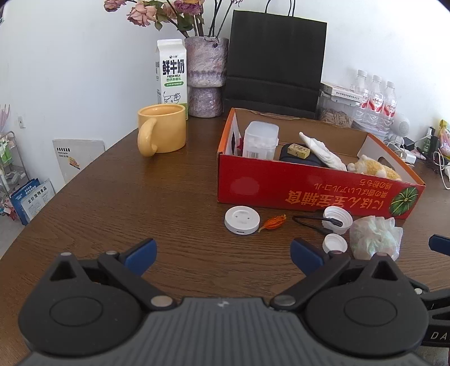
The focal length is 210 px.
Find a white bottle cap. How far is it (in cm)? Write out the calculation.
Pixel: (241, 219)
Endpoints: (224, 220), (259, 220)
Size in the image = 259 - 224 = 35 px
Real size ≈ 4.0 cm
Distance = focal length × real size / size in the image = 210 × 4.0 / 35 = 24.0 cm
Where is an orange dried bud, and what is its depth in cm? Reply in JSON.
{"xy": [274, 223], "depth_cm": 23.3}
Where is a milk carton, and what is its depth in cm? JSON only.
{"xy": [171, 51], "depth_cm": 44.0}
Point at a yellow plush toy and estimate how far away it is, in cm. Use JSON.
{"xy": [366, 165], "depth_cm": 25.9}
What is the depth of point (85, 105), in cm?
73.2
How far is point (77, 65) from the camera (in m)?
0.625
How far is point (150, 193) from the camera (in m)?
0.285
